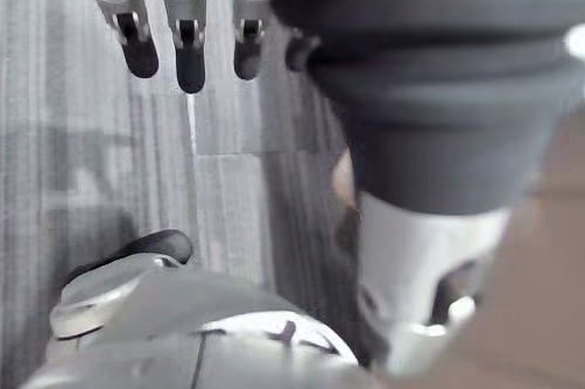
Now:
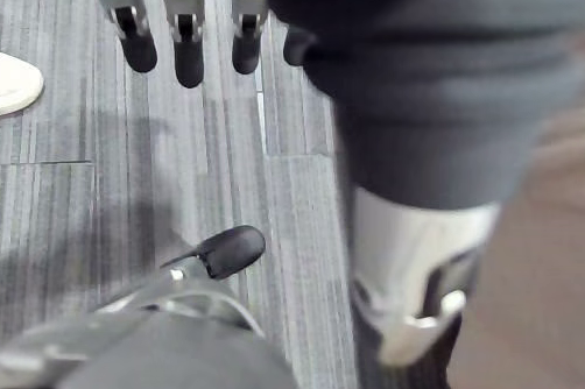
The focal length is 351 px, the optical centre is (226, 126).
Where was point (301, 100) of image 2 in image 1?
[232, 98]
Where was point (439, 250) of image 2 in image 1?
moved
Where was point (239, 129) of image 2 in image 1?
[167, 125]
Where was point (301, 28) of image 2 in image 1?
on the gripper
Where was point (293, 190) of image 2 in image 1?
[221, 188]
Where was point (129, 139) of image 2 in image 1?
[43, 133]
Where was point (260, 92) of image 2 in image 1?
hidden
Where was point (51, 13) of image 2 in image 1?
out of view
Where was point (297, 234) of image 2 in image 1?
[225, 234]
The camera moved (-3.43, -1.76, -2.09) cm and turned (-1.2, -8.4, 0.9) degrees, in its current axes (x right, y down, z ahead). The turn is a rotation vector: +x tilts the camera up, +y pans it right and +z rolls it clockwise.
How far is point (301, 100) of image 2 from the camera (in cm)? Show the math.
Same point in image 1: (232, 98)
Lens distortion: small
Corrected for the turn = (232, 98) rotated by (1.2, 8.4, -0.9) degrees = (284, 90)
Shift in x = 284 - 301 = -17 px
Pixels from centre = 284 - 226 = 58 px
Depth = (focal length · move right - pixels from centre · move ahead) / shift = (351 · (-3.43) - 58 · (-2.09)) / (-17) = (-1203.93 - (-121.22)) / (-17) = -1082.71 / (-17) = 63.7 cm
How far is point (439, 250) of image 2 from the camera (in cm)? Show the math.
Same point in image 1: it moved, so can't triangulate
Depth ≈ 9.6 cm
